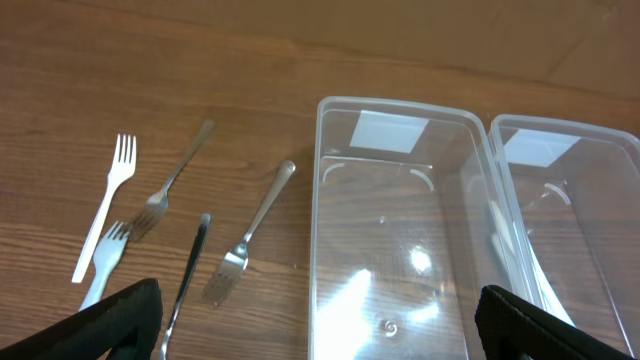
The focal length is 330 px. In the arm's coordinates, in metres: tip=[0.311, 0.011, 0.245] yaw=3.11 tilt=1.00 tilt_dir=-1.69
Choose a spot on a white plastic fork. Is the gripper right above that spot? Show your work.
White plastic fork: at (123, 166)
Where the gripper would land: (283, 350)
Offset right in the picture ≈ -0.204 m
Offset up in the picture ≈ 0.191 m
Picture right, in the arm's axes = (cos(yaw), sin(yaw)) = (cos(3.11), sin(3.11)) = (-1.000, 0.032)
Picture up, in the arm's axes = (-sin(yaw), cos(yaw)) = (-0.032, -1.000)
Move = offset right × picture right + offset up × picture up = -0.204 × (-1.000, 0.032) + 0.191 × (-0.032, -1.000) = (0.198, -0.198) m
Target = tip + move = (0.311, 0.011) + (0.198, -0.198) = (0.509, -0.187) m
Distance to move = √(0.198² + (-0.198)²) = 0.280 m
Lined up (within 0.02 m)? 0.280 ≥ 0.02, so no
